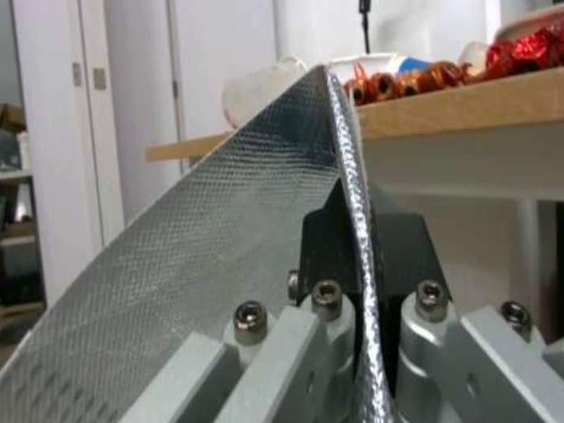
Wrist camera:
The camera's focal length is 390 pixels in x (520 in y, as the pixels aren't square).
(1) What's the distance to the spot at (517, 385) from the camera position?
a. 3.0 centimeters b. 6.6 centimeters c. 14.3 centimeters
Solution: b. 6.6 centimeters
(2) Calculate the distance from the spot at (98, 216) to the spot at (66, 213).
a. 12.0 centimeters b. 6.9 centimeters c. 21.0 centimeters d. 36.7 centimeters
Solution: a. 12.0 centimeters
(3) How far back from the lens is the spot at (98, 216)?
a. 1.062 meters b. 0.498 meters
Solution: a. 1.062 meters
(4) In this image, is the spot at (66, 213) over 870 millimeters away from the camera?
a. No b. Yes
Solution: b. Yes
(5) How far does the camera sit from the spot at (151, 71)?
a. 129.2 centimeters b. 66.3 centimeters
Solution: a. 129.2 centimeters
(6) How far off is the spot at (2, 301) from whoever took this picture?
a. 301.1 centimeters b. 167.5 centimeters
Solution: a. 301.1 centimeters
